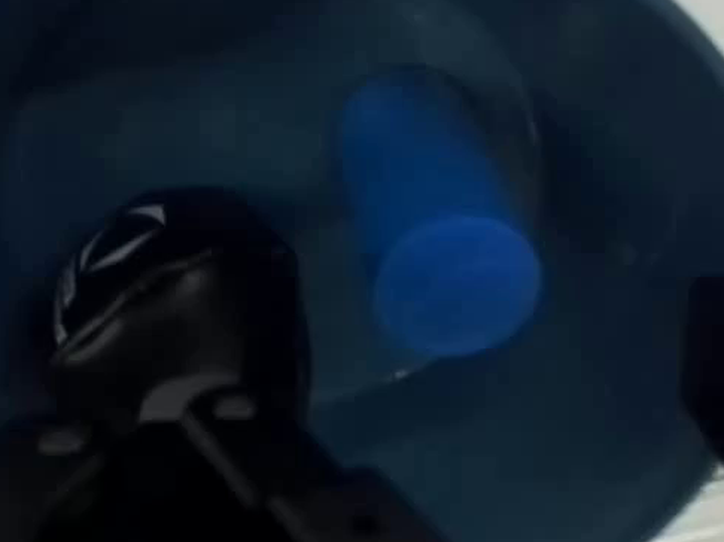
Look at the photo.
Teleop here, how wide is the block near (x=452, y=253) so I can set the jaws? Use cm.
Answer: 2.8 cm.
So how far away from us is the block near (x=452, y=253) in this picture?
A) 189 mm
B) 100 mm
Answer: A
